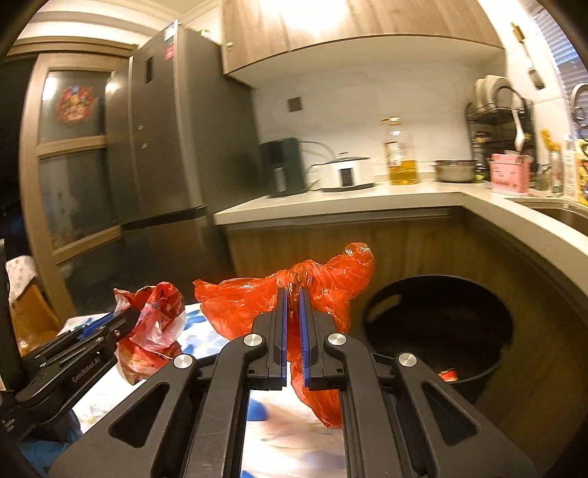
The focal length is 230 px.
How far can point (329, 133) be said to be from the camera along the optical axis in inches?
47.85

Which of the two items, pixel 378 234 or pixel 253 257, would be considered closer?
pixel 378 234

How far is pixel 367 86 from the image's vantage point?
3.444 ft

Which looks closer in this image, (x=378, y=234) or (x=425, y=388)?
(x=425, y=388)

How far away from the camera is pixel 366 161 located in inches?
38.24

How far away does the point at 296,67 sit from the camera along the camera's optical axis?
1.013m

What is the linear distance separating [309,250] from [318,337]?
31.41 inches

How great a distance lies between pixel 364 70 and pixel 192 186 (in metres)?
1.153

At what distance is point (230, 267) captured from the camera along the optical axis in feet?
3.392

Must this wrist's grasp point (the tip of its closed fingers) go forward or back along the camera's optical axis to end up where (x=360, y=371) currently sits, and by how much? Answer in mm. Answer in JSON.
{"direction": "back", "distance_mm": 69}

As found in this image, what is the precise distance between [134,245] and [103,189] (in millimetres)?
475

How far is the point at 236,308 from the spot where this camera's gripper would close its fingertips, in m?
0.041

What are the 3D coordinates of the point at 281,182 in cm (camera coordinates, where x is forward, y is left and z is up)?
(110.4, 5.4, 28.7)

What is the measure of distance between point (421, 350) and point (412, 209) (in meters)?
0.515

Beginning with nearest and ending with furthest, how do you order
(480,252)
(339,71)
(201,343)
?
1. (201,343)
2. (480,252)
3. (339,71)

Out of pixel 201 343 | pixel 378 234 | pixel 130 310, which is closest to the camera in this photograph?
pixel 130 310

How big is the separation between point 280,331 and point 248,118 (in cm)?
141.5

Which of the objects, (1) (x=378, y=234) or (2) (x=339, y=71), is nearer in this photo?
(1) (x=378, y=234)

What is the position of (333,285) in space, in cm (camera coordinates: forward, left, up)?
(14.8, -2.7, -2.9)

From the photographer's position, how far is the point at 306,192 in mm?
1194

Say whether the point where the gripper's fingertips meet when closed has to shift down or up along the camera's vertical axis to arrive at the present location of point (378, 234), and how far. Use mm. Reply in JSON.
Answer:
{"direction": "up", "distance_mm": 61}

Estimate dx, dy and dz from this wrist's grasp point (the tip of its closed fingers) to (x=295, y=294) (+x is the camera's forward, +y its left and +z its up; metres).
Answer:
(0.006, -0.001, 0.004)

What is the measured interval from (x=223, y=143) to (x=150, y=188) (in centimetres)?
41.2

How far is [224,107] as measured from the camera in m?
0.992

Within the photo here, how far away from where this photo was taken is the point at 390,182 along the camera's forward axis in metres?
1.098

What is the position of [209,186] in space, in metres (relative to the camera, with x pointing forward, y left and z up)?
(0.920, 0.360, 0.233)

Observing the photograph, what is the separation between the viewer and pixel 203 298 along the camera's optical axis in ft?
0.516
